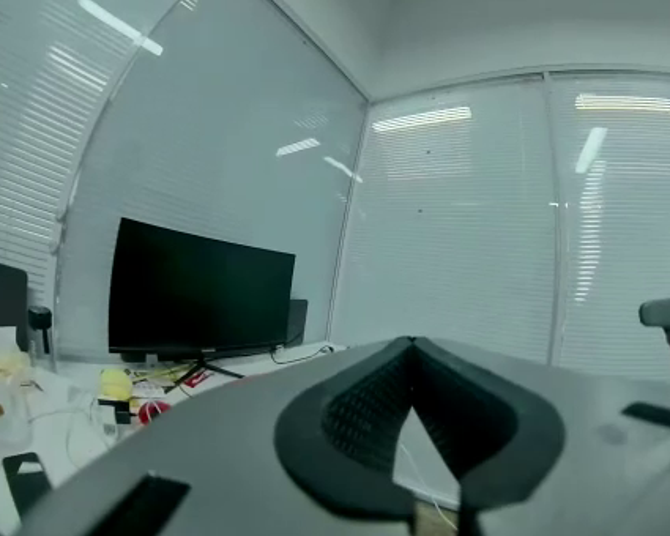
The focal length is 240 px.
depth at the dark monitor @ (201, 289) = 771 mm.
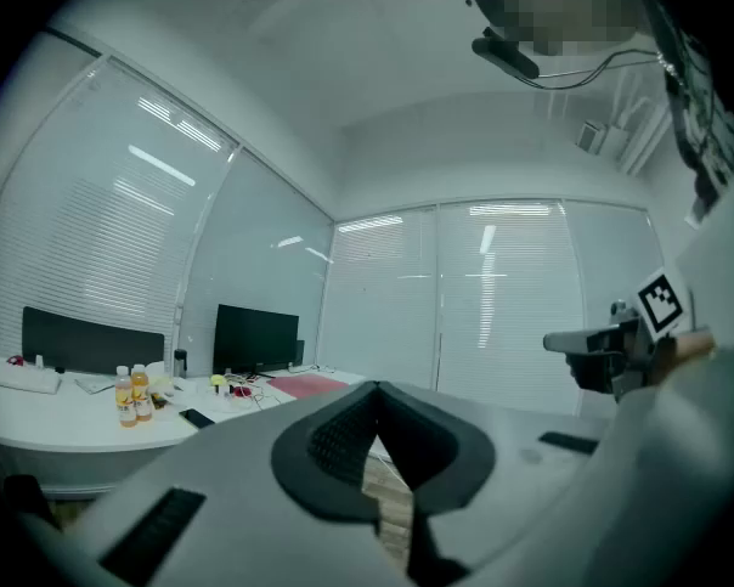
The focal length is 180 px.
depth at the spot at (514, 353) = 1115 mm.
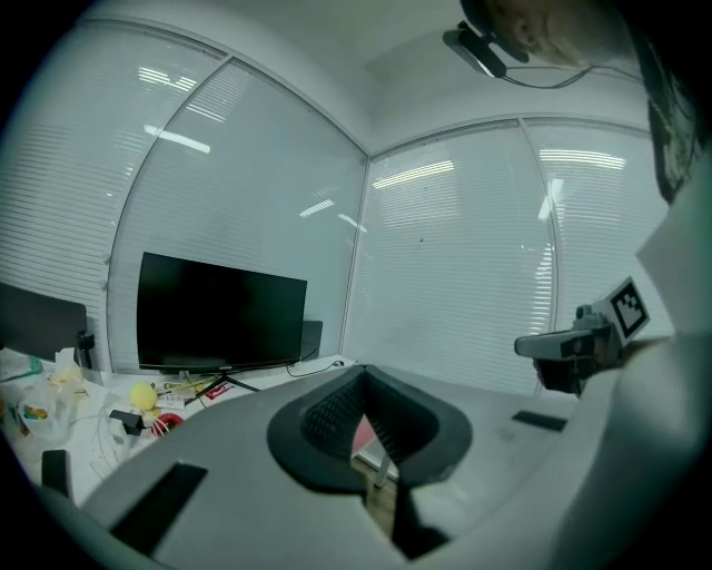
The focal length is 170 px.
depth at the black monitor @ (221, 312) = 478 mm.
